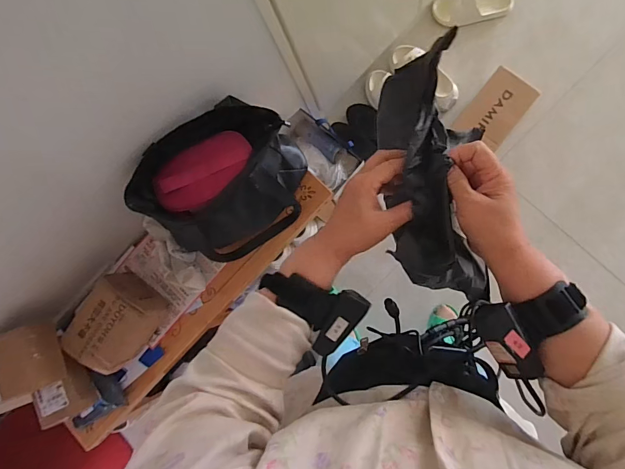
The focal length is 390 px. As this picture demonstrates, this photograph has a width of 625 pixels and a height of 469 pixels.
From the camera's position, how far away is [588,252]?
1.147 m

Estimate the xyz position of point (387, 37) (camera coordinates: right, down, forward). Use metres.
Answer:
(0.235, -0.610, 1.197)

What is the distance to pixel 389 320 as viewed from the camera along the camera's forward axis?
4.309 ft

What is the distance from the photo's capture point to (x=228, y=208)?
2.515 ft

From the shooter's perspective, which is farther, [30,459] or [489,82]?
[30,459]

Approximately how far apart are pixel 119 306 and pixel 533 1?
1.518 m

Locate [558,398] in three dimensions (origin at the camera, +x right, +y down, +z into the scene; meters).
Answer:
(0.212, 0.141, 0.324)

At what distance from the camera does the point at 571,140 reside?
122.2 centimetres

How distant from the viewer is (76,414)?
89.8cm

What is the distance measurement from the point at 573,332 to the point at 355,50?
43.08 inches

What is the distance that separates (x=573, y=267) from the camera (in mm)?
1121

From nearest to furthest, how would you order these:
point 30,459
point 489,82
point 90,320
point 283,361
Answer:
point 283,361 < point 90,320 < point 489,82 < point 30,459

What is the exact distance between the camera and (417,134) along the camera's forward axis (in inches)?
14.89

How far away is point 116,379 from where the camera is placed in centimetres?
92.2

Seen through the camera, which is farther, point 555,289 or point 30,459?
point 30,459

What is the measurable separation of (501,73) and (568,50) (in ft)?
0.961

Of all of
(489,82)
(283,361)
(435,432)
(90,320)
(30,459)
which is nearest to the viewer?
(435,432)

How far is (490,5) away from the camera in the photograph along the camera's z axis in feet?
4.085

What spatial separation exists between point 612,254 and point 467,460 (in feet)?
3.972

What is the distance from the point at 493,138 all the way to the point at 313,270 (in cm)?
104.3

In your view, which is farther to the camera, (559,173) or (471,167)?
(559,173)

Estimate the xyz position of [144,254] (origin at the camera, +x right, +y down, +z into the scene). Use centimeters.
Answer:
(-40.8, 4.9, 95.8)

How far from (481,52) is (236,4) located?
0.948m
